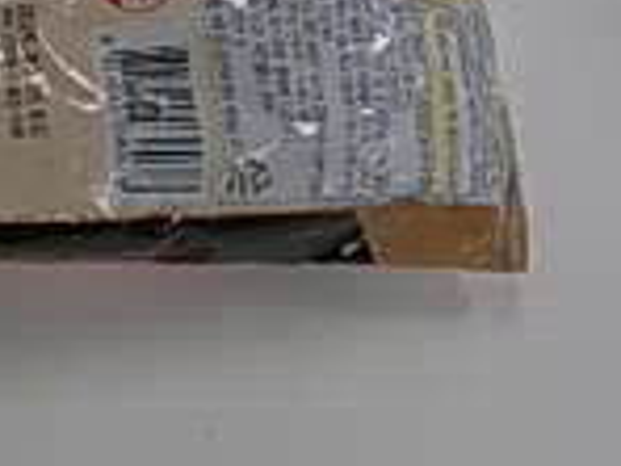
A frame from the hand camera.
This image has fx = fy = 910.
How far from the camera would you say pixel 203,346 is? Report lengths in m. Digits only. 0.216
Give me the depth of pixel 295,434. Report lengths in m. Digits only. 0.220
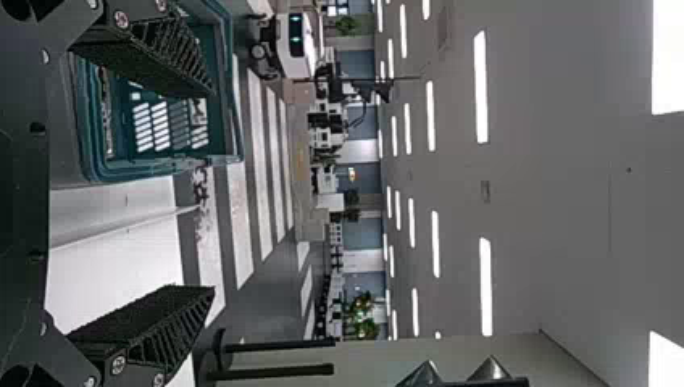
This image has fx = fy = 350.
How far from the camera would you say the teal-looking crate at 231,113 is? Report lengths in m. Digits only. 0.486
Give me the depth of pixel 442,73. Report lengths in m. Digits only. 5.548
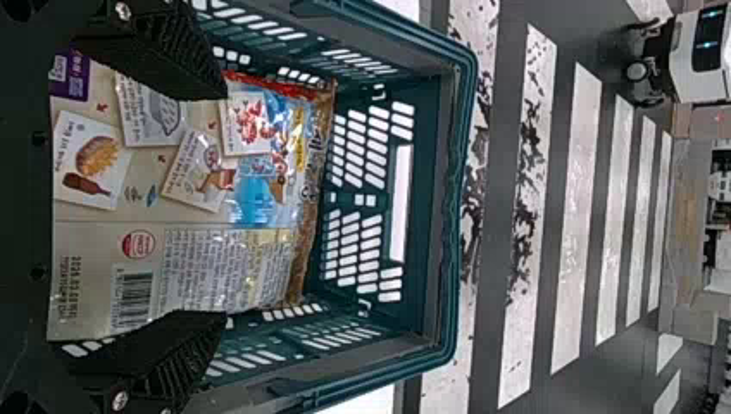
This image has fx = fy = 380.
How far from the camera would you say pixel 562,181 is? Report lengths in m. Digits only. 2.583
Give me the depth of pixel 668,194. Report lengths in m. Digits only. 4.819
